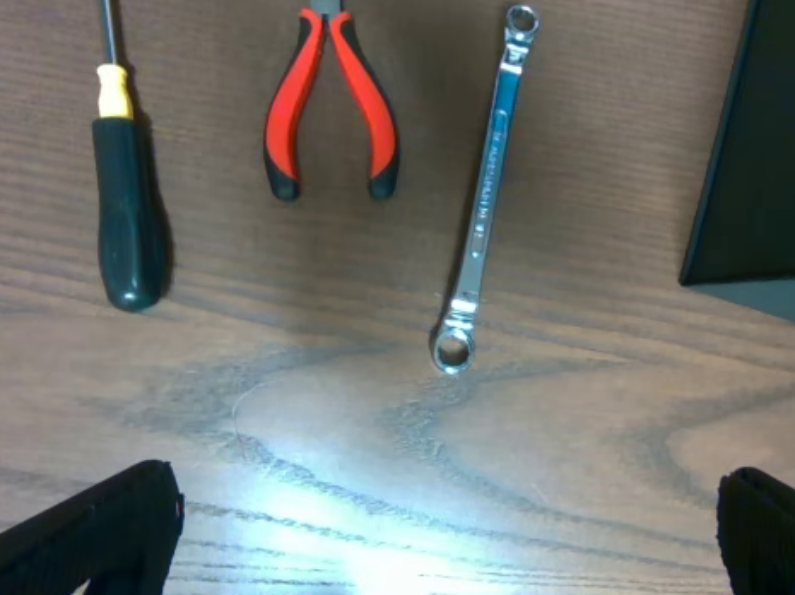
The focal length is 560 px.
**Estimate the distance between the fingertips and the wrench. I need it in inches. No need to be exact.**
about 6 in

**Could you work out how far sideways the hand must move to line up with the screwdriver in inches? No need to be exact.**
left 5 in

